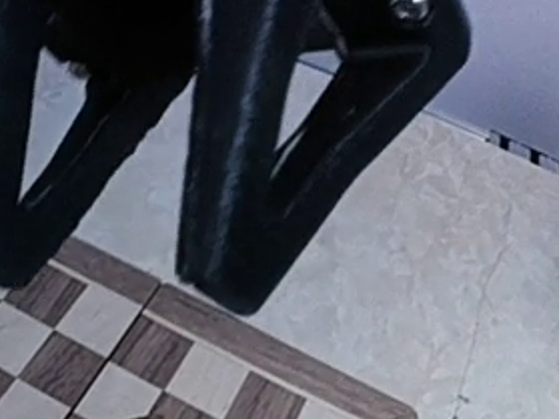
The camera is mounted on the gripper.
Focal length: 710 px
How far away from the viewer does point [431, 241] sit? approximately 17.9 inches
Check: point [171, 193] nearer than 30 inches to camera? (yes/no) yes
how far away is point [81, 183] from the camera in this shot approximately 5.5 inches
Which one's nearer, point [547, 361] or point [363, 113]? point [363, 113]
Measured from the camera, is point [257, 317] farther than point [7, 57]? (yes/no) yes
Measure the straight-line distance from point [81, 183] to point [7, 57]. approximately 1.2 inches
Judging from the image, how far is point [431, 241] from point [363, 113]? approximately 13.7 inches
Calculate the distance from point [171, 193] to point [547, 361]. approximately 9.9 inches
